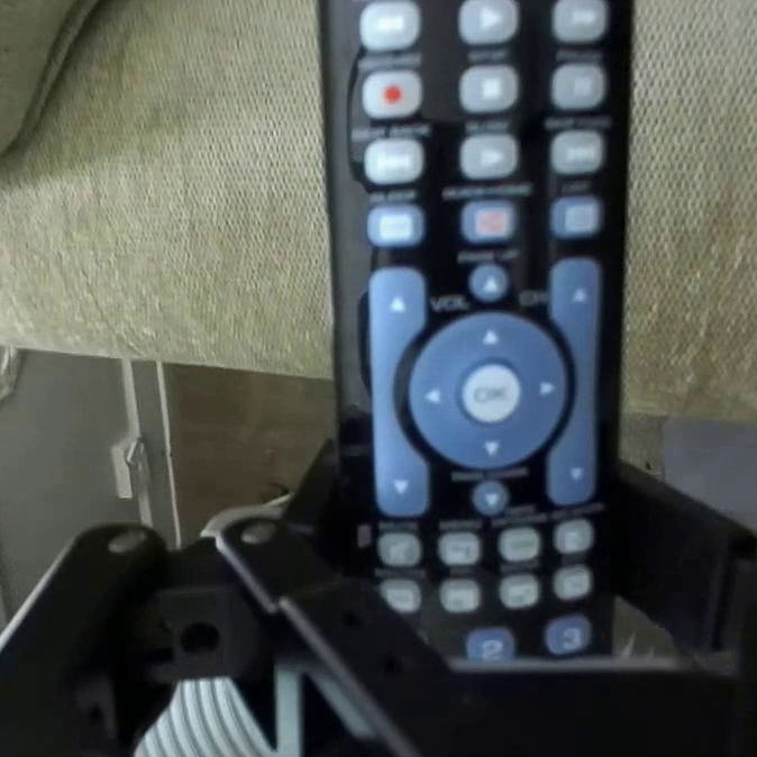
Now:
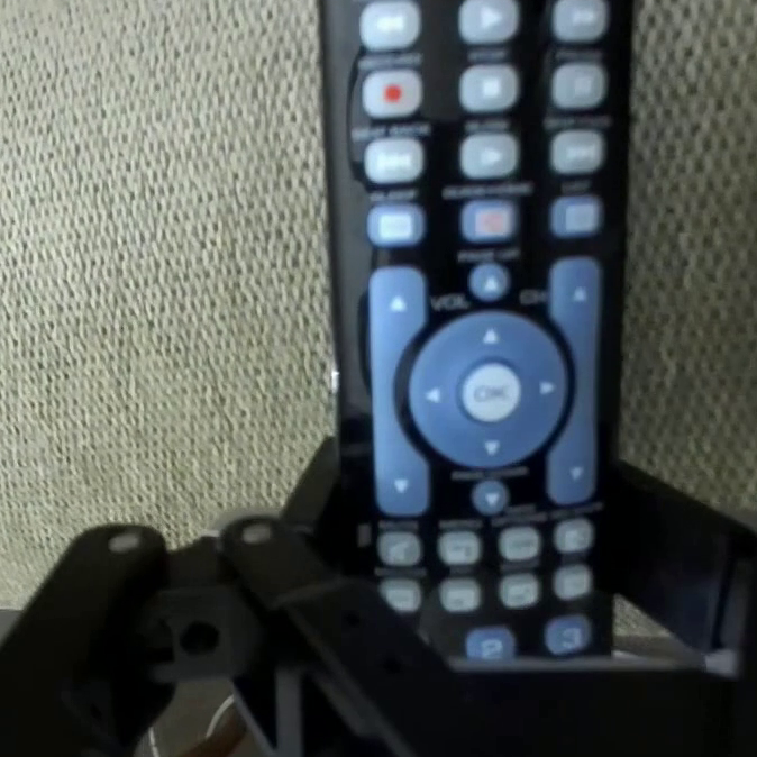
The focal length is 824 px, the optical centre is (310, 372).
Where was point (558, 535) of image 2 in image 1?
moved
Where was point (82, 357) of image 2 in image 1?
hidden
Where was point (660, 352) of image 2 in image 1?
[735, 250]
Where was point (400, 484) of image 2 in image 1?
moved
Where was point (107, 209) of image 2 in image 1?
hidden
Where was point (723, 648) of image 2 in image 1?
on the gripper
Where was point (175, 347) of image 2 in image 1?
hidden
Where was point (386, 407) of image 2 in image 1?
moved
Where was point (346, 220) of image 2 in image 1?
moved
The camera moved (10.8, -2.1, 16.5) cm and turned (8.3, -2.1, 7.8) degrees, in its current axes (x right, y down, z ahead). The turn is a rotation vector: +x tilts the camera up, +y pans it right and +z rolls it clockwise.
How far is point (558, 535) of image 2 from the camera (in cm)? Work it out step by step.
Match in image 1: it moved, so can't triangulate
Depth by eye: about 14.4 cm
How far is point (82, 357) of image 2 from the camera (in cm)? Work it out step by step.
Match in image 1: hidden, so can't triangulate
Depth by eye: about 22.1 cm
